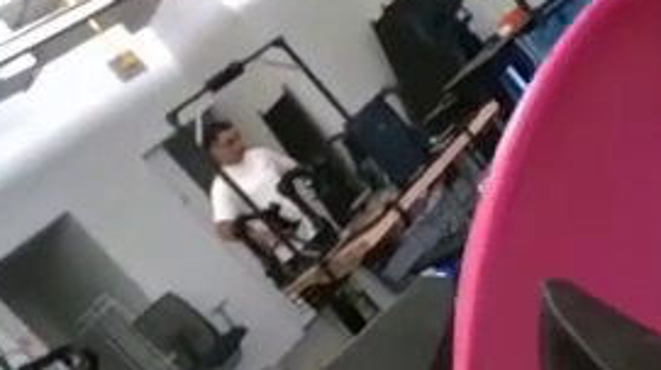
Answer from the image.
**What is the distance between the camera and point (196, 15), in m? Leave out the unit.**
5.33

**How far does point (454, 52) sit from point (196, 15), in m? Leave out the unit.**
1.76

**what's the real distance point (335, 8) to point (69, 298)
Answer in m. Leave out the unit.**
2.75

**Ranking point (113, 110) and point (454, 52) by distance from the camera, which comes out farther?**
point (113, 110)

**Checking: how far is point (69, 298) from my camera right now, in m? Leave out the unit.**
5.78

